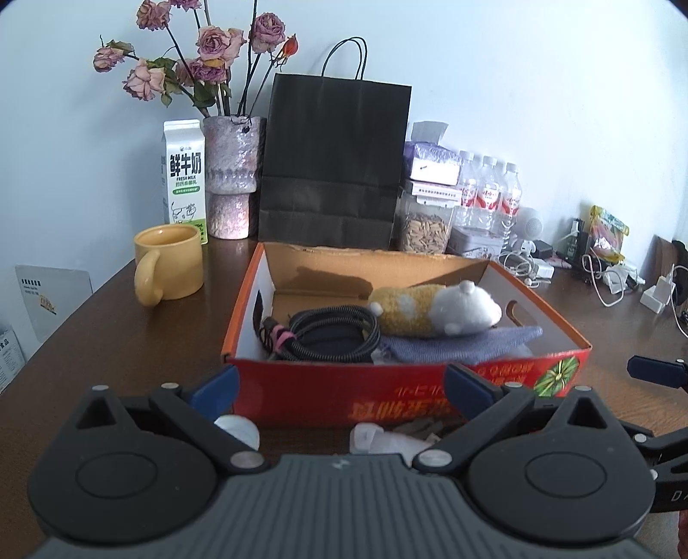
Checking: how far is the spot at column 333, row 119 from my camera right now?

In this image, the depth of the spot at column 333, row 119 is roughly 51.9cm.

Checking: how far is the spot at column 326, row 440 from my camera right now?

In this image, the depth of the spot at column 326, row 440 is roughly 22.4cm.

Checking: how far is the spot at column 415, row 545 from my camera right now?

In this image, the depth of the spot at column 415, row 545 is roughly 3.6cm.

